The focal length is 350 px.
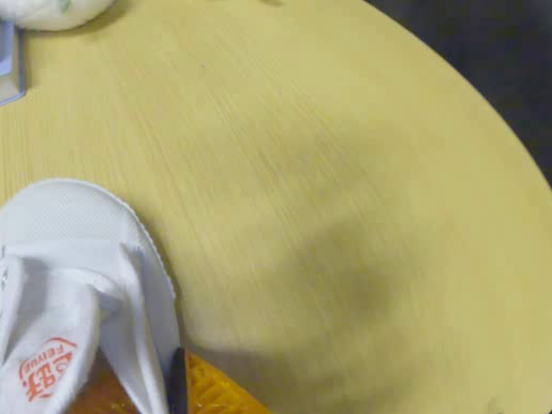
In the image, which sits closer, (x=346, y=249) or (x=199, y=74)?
(x=346, y=249)

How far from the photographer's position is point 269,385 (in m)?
0.161

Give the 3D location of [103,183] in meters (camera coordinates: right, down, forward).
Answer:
(-0.106, -0.018, 0.200)

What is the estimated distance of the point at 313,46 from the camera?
30.8 cm

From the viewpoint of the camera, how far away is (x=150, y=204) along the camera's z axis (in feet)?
0.654

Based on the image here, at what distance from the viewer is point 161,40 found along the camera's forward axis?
284 mm

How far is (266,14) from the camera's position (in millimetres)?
331

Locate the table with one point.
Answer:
[333,181]

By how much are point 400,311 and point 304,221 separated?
3.37 inches

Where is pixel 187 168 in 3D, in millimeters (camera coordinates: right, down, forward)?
(-55, -28, 216)

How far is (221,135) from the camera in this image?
0.234 metres

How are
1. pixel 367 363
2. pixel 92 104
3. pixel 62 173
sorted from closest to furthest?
1. pixel 367 363
2. pixel 62 173
3. pixel 92 104

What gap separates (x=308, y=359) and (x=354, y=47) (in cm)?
31.7

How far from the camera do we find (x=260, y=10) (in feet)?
1.100

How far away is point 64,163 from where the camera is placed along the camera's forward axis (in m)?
0.203

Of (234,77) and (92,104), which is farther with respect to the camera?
(234,77)

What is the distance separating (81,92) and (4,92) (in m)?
0.073

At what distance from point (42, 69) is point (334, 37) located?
289 mm
